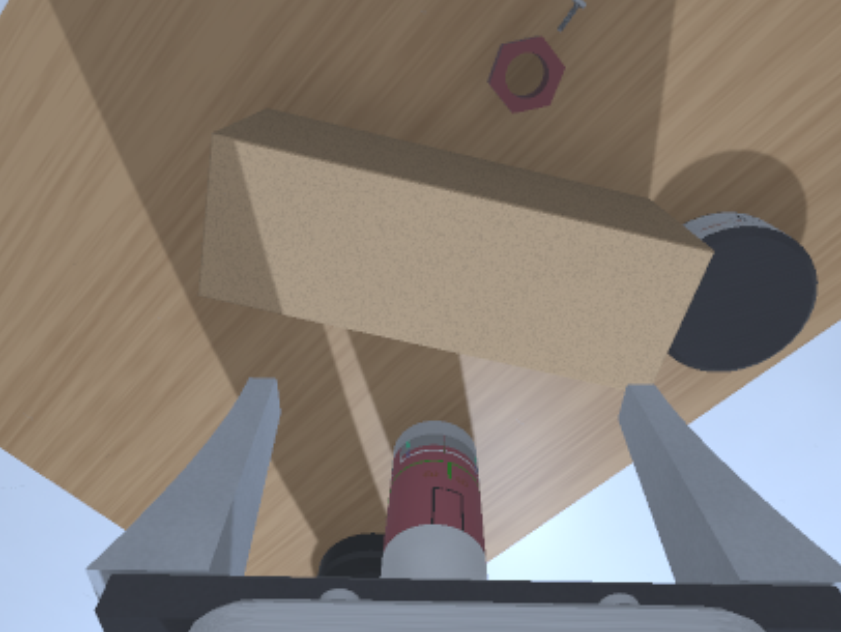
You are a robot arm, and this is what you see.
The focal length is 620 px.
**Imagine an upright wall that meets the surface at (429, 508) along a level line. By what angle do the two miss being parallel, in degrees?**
~0 degrees.

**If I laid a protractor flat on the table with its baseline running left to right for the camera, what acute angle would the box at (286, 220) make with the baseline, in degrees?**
~13 degrees.

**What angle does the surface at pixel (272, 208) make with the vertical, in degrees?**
~90 degrees.

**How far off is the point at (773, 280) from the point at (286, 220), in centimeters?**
~24.9 cm.

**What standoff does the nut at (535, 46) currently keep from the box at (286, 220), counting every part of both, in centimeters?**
~2.8 cm.

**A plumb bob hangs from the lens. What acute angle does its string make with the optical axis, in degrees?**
~25 degrees.

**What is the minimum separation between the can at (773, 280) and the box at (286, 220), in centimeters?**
~1.0 cm.

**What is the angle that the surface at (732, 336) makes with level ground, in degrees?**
~0 degrees.

